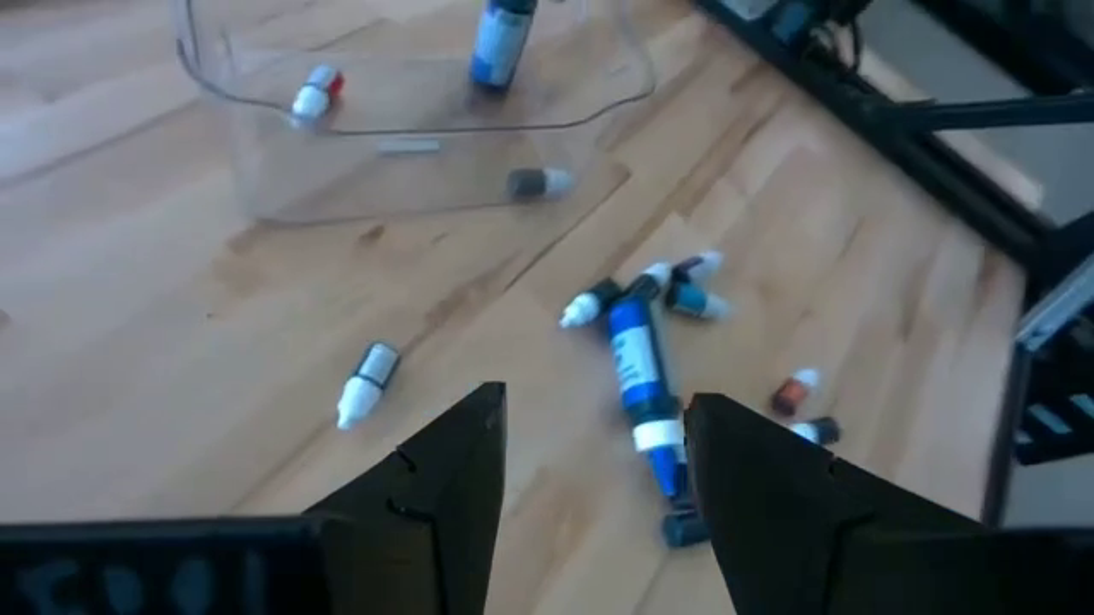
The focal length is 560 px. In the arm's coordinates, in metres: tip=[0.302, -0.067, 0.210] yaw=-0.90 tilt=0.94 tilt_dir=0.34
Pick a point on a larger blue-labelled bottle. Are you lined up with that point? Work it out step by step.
Larger blue-labelled bottle: pixel (503, 53)
Going straight down, the gripper lands at: (405, 541)
Error right in the picture: about 0.020 m
Error up in the picture: about 0.330 m
Picture right, in the arm's axes = (cos(yaw), sin(yaw)) = (cos(-0.90), sin(-0.90)) = (0.622, -0.783)
Picture up, in the arm's axes = (-sin(yaw), cos(yaw)) = (0.783, 0.622)
Move = error right * picture right + error up * picture up = 0.020 * (0.622, -0.783) + 0.330 * (0.783, 0.622) = (0.271, 0.190) m
Target = tip + move = (0.302, -0.067) + (0.271, 0.190) = (0.573, 0.123) m
Distance to move = sqrt(0.271^2 + 0.190^2) = 0.331 m
Lined up (within 0.02 m)? 0.331 >= 0.02, so no
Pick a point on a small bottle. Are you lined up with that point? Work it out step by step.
Small bottle: pixel (366, 385)
Going straight down, the gripper lands at: (405, 541)
Error right in the picture: about -0.032 m
Error up in the picture: about 0.072 m
Picture right, in the arm's axes = (cos(yaw), sin(yaw)) = (cos(-0.90), sin(-0.90)) = (0.622, -0.783)
Picture up, in the arm's axes = (-sin(yaw), cos(yaw)) = (0.783, 0.622)
Move = error right * picture right + error up * picture up = -0.032 * (0.622, -0.783) + 0.072 * (0.783, 0.622) = (0.036, 0.070) m
Target = tip + move = (0.302, -0.067) + (0.036, 0.070) = (0.338, 0.003) m
Distance to move = sqrt(0.036^2 + 0.070^2) = 0.079 m
Lined up (within 0.02 m)? 0.079 >= 0.02, so no
